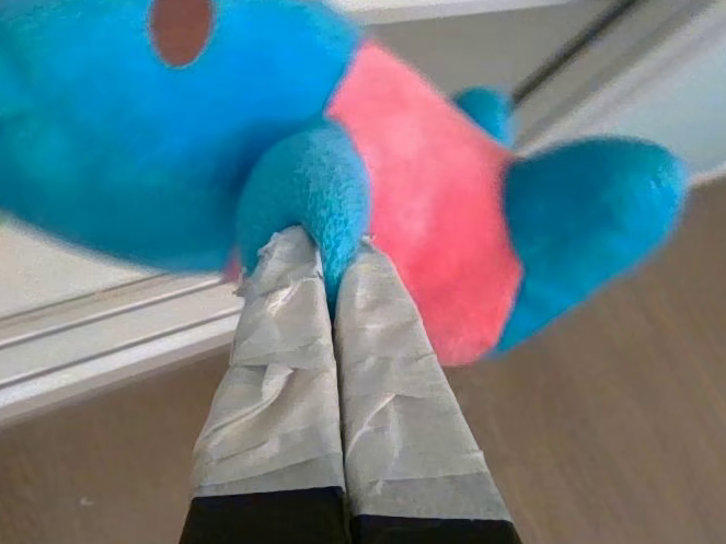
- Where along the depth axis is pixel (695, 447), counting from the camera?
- 50.8 inches
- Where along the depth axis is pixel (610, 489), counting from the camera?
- 45.6 inches
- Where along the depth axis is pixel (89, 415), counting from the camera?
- 31.7 inches
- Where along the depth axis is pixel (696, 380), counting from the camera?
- 53.7 inches
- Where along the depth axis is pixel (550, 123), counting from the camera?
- 27.4 inches
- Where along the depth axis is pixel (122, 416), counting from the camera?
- 32.6 inches
